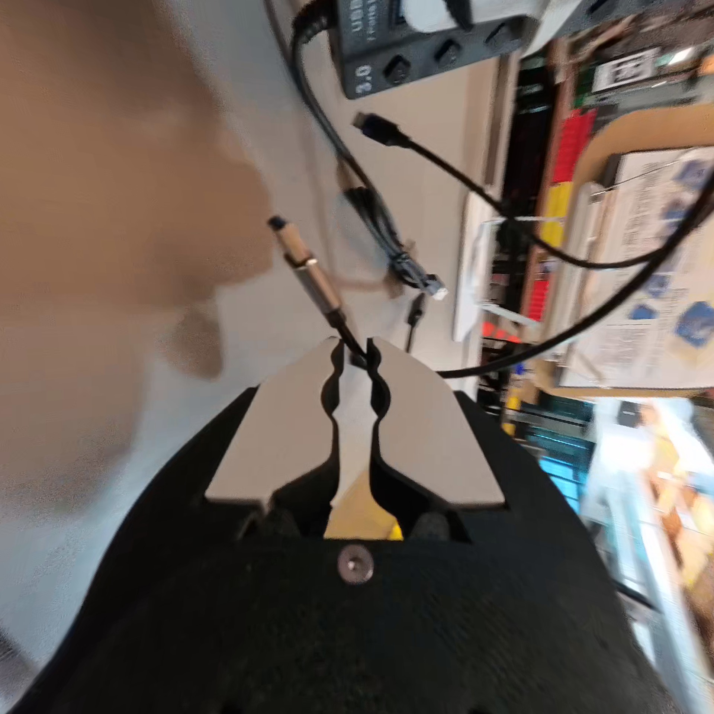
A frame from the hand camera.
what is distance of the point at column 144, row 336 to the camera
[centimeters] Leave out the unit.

10.0

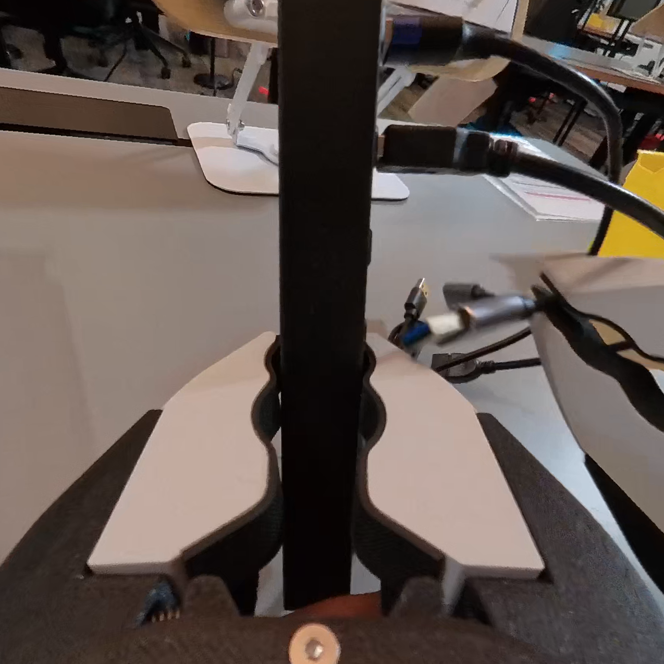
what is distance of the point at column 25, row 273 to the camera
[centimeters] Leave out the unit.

26.2

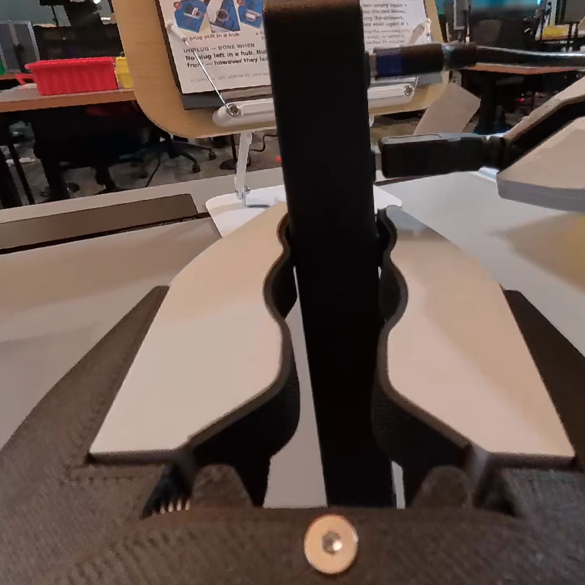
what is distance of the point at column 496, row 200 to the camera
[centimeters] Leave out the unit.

52.5

